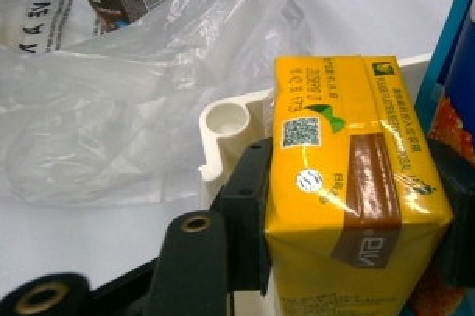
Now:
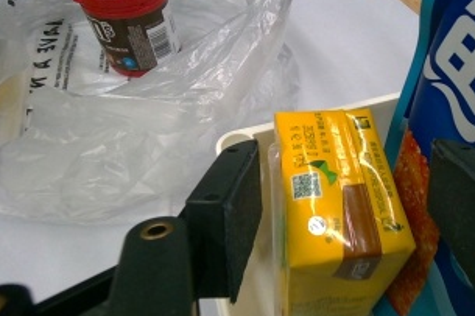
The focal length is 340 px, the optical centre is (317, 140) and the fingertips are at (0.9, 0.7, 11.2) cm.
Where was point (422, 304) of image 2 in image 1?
out of view
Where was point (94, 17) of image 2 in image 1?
out of view
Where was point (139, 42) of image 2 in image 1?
[132, 3]
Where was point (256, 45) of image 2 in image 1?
out of view
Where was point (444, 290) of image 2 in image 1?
out of view
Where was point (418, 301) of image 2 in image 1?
out of view
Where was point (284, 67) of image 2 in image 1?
[293, 30]
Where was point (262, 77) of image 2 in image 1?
[264, 37]
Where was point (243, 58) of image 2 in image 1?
[233, 7]
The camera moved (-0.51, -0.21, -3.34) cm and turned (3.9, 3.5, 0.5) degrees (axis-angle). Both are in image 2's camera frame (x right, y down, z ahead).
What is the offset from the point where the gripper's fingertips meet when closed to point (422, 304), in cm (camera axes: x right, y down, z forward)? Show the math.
Match in image 1: out of view, so can't triangulate
Depth ≈ 13.7 cm
Right of the camera = (x - centre x) · depth / focal length = (422 - 317) · 13.7 / 340 = 4.2 cm
Down from the camera = (y - centre y) · depth / focal length = (304 - 140) · 13.7 / 340 = 6.6 cm
Offset = (right, down, depth) - fingertips = (4.2, 6.6, 13.7) - (0.9, 0.7, 11.2) = (3.3, 5.9, 2.5) cm
Would the fingertips close on that exact spot? no
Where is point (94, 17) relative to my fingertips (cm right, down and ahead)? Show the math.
Match in image 1: out of view, so can't triangulate
Depth ≈ 25.9 cm
Right of the camera ≈ -17.2 cm
Down from the camera ≈ -9.4 cm
Offset = (right, down, depth) - fingertips = (-17.2, -9.4, 25.9) - (0.9, 0.7, 11.2) = (-18.1, -10.1, 14.7) cm
Would the fingertips close on that exact spot? no
